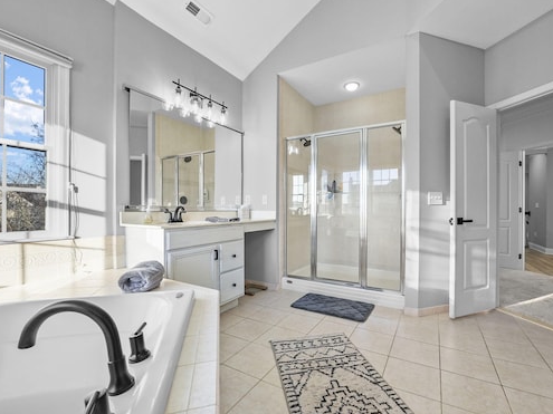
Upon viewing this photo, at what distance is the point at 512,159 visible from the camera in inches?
163

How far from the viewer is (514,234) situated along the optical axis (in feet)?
13.3

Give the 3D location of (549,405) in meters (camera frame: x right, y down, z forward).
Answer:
(1.42, 1.04, 1.27)

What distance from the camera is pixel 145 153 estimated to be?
2.47 m

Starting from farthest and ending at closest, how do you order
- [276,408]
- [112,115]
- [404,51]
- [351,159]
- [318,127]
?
[318,127] → [351,159] → [404,51] → [112,115] → [276,408]

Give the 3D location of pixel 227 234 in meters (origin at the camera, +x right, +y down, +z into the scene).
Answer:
(-0.47, 0.28, 2.62)

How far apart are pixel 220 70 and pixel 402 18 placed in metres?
2.04

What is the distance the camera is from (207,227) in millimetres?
2404

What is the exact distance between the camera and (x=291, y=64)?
3197 millimetres

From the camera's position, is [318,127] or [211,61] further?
[318,127]

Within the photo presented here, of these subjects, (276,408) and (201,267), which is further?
(201,267)

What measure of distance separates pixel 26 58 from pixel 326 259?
3.25m

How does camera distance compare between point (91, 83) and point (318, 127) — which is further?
point (318, 127)

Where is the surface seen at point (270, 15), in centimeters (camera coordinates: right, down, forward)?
(-5, -211, 299)

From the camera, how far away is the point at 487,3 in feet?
6.78

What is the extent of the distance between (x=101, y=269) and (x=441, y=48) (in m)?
3.64

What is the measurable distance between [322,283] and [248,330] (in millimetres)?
1210

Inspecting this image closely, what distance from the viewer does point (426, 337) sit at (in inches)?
79.1

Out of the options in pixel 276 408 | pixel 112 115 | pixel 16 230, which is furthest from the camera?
pixel 112 115

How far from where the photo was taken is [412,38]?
2493 mm

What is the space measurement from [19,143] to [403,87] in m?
4.08

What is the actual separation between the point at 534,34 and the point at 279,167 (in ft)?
8.65

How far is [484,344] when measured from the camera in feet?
6.19
